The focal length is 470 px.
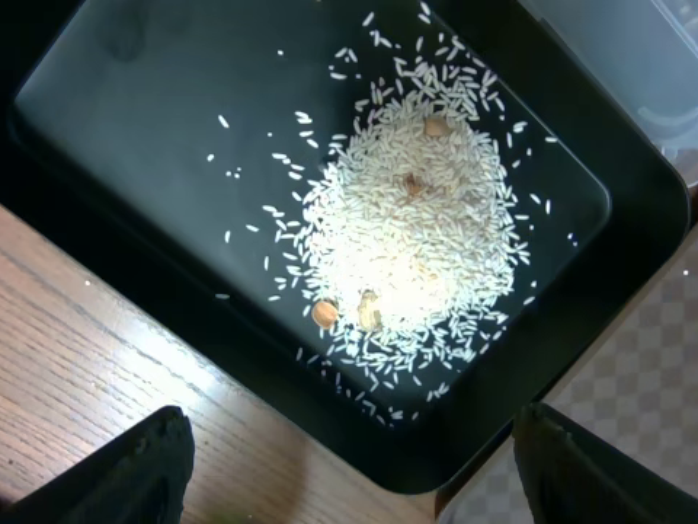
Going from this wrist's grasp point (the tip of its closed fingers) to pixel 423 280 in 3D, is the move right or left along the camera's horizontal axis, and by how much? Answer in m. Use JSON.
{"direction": "right", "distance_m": 0.038}

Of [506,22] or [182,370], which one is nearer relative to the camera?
[506,22]

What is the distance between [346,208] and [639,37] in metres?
0.133

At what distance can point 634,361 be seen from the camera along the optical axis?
9.94 inches

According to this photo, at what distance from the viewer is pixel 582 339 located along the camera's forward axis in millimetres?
212

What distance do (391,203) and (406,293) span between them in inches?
1.79

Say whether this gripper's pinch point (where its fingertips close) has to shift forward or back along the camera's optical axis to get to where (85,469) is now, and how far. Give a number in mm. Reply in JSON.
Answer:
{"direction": "back", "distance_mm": 29}

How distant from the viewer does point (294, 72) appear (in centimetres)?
21.3

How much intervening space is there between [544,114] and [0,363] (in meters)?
0.293

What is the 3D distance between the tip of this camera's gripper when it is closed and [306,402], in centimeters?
13.7

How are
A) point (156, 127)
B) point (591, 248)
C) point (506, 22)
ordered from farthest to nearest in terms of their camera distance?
point (591, 248) → point (156, 127) → point (506, 22)

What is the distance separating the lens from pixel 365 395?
0.816ft

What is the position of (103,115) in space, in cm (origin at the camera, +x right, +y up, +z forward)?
(-11.1, 6.6, 21.3)

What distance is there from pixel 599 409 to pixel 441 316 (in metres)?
0.107

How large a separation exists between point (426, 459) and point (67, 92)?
24.1 centimetres

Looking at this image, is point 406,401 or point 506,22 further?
point 406,401

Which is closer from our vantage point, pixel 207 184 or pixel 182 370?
pixel 207 184

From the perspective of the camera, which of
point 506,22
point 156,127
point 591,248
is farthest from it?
point 591,248

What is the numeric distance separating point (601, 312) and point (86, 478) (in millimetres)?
211

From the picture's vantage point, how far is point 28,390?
24.0 cm

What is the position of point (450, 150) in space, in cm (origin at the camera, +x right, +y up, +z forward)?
(4.7, 5.2, 22.2)

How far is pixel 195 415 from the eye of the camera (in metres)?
0.249

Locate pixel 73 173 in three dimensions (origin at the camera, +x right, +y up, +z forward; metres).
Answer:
(-0.128, 0.041, 0.218)

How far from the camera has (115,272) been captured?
0.650 feet

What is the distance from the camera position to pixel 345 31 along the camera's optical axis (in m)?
0.210

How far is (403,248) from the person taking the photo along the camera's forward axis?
23.0 cm

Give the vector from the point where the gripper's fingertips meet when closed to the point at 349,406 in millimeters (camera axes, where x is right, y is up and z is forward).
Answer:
(1, -42, 151)
